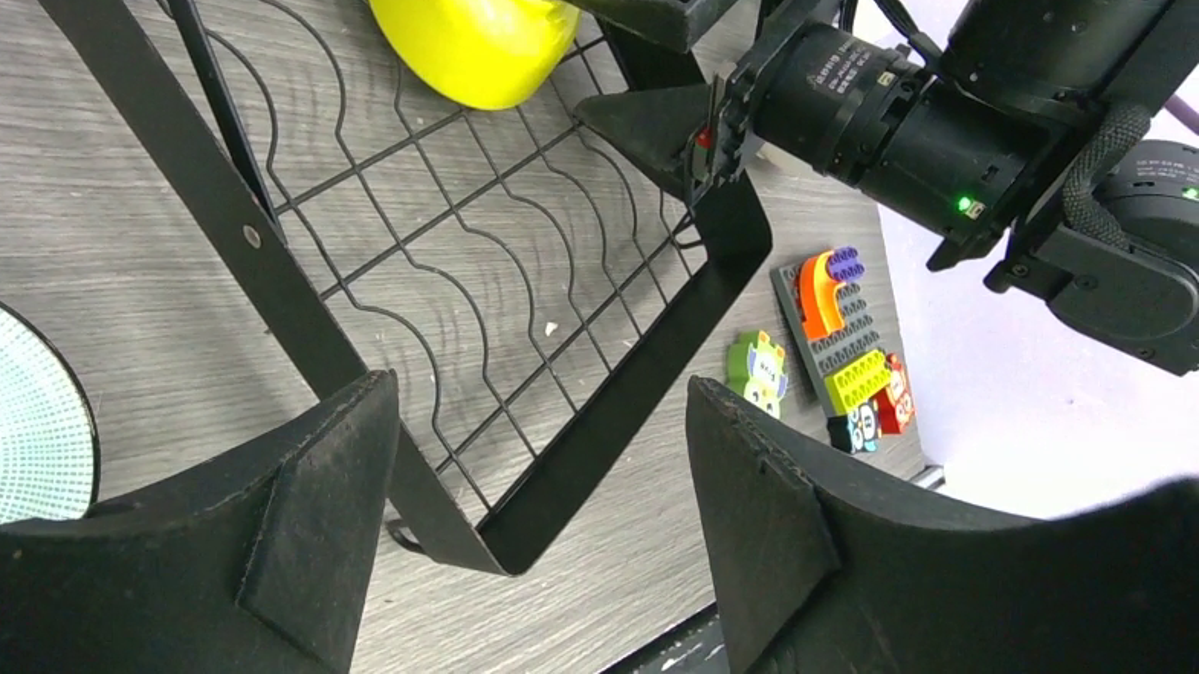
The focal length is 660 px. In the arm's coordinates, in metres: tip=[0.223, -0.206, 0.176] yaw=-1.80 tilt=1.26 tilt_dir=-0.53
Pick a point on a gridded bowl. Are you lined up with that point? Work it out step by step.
Gridded bowl: pixel (0, 433)
Going straight down, the gripper lands at: (270, 436)
Gap right in the picture ≈ -0.087 m
Gap up in the picture ≈ -0.008 m
Picture right, in the arm's axes = (cos(yaw), sin(yaw)) = (cos(-1.80), sin(-1.80)) = (-0.227, -0.974)
Picture up, in the arm's axes = (-sin(yaw), cos(yaw)) = (0.974, -0.227)
Move = gap right × picture right + gap up × picture up = -0.087 × (-0.227, -0.974) + (-0.008) × (0.974, -0.227) = (0.012, 0.087) m
Goal = tip + move = (0.223, -0.206) + (0.012, 0.087) = (0.235, -0.119) m
Distance to move = √(0.012² + 0.087²) = 0.088 m
Lined up (within 0.02 m)? 0.088 ≥ 0.02, so no
